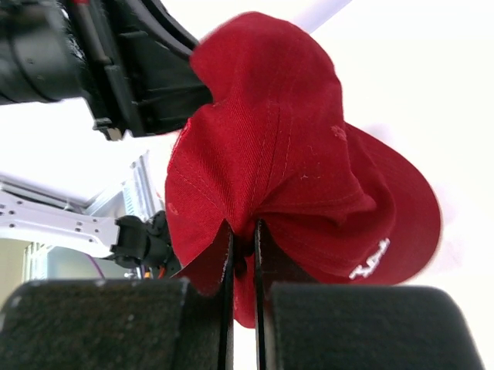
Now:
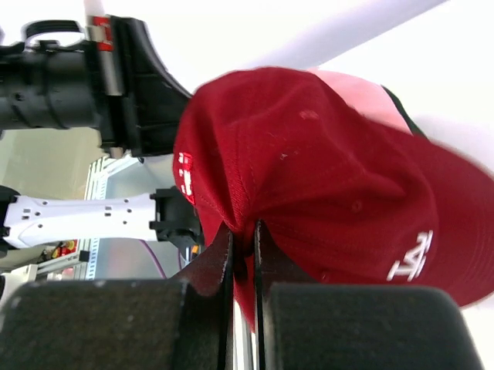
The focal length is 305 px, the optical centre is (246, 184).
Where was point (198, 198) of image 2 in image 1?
moved
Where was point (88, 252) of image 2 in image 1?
hidden
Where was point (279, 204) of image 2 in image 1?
moved
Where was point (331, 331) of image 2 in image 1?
on the gripper
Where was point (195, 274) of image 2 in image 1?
on the gripper
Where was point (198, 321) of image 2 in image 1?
on the gripper
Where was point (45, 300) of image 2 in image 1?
on the gripper
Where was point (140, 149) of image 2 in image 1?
moved
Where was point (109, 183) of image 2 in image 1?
[49, 257]
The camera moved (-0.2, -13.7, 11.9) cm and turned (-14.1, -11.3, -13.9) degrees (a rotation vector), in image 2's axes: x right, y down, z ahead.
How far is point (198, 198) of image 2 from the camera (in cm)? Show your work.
Match in image 1: it moved, so can't triangulate
Depth ≈ 15.1 cm
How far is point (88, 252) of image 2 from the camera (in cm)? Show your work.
Match in image 1: hidden, so can't triangulate
Depth ≈ 84.1 cm
